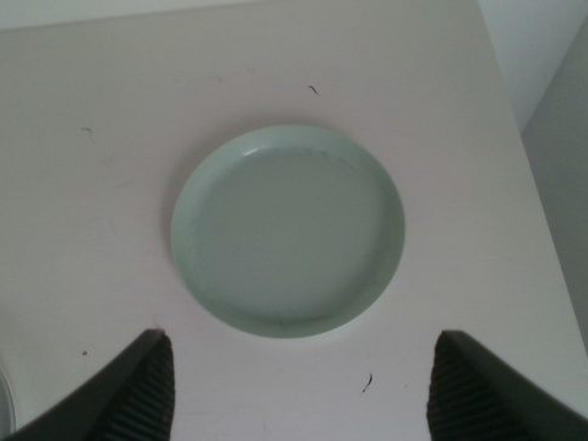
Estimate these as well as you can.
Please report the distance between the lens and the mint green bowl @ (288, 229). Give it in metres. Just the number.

0.462

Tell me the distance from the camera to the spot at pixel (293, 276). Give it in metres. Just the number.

0.446

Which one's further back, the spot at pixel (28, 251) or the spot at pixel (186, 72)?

spot at pixel (186, 72)

